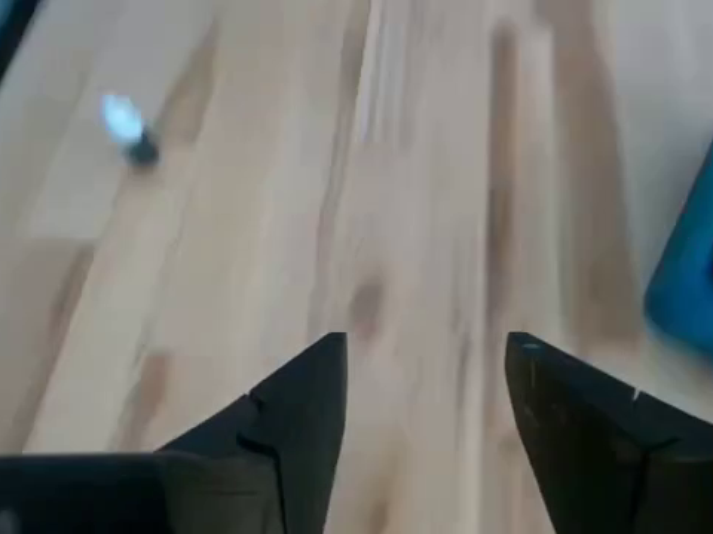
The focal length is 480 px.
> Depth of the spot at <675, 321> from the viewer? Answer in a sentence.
The photo places the spot at <675, 321> at a depth of 23.5 cm.
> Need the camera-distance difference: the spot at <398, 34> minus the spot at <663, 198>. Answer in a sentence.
The extra depth of the spot at <398, 34> over the spot at <663, 198> is 5.0 cm.
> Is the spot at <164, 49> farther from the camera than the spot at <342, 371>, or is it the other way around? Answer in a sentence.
Depth comparison of the spot at <164, 49> and the spot at <342, 371>: the farther is the spot at <164, 49>.
